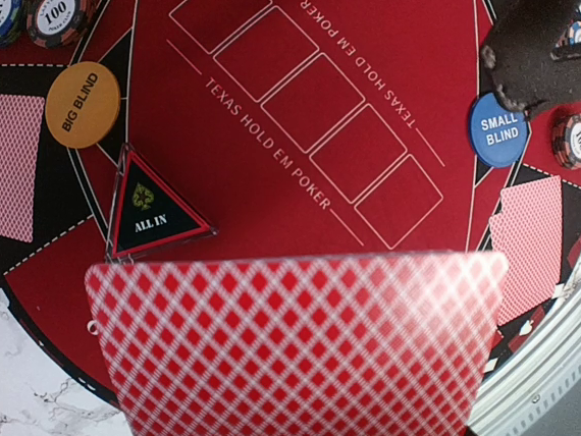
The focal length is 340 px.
Operator: How far is the spot at pixel (579, 110) from where the picture was taken? Round it.
Robot: 19 cm.
Operator: distance from camera to the spot at pixel (371, 195)? Round it.
Robot: 19 cm.
Operator: What's the z-distance of the spot at pixel (165, 220) from the camera? Round it.
Robot: 18 cm.
